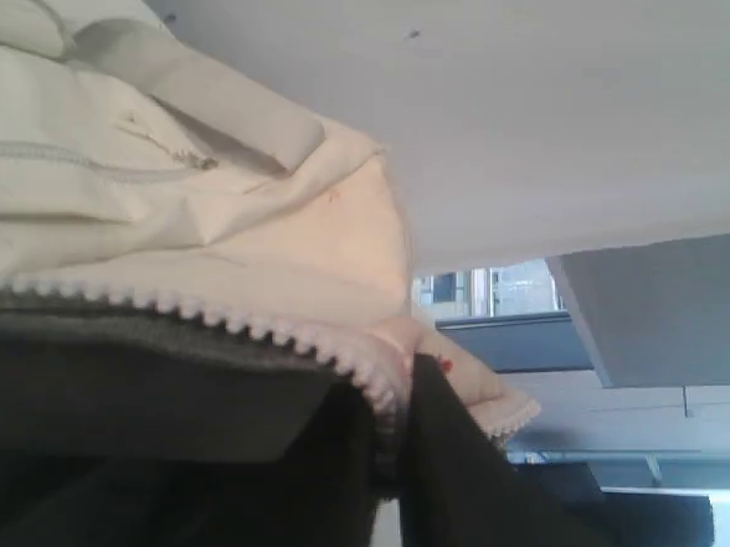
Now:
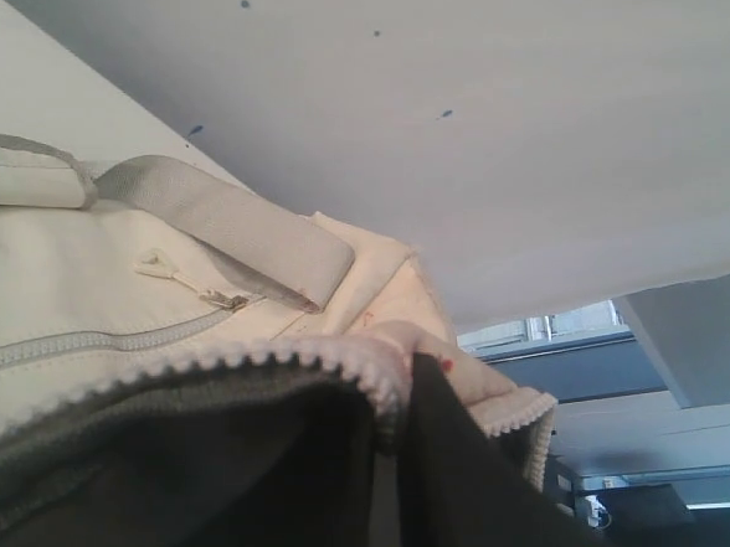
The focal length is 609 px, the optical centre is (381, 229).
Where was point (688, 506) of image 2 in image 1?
[602, 488]
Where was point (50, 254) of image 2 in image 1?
[28, 88]
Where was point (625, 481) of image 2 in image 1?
[544, 459]
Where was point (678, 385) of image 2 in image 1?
[603, 362]
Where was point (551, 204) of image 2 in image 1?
[500, 149]
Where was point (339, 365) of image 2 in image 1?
moved
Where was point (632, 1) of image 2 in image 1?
out of view
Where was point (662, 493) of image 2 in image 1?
[578, 471]
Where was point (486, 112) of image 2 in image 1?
[449, 46]
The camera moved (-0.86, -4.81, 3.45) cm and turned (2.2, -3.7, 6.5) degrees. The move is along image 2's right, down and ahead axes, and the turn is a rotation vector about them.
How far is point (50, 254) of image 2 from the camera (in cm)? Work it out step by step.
In image 1: (28, 88)
Lens distortion: small
With the camera's turn undone = (28, 88) rotated by (-2.2, 3.7, -6.5) degrees = (69, 154)
Disparity in y = 154 − 254 = -100 px
Pixels from centre = 154 − 229 = -75 px
Depth = (focal length × move down − pixels from centre × move ahead) / disparity = (609 × (-4.81) − (-75) × 3.45) / (-100) = (-2929.29 − (-258.75)) / (-100) = -2670.54 / (-100) = 26.7 cm
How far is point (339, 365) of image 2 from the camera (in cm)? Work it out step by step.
In image 1: it moved, so can't triangulate
Depth ≈ 10.0 cm
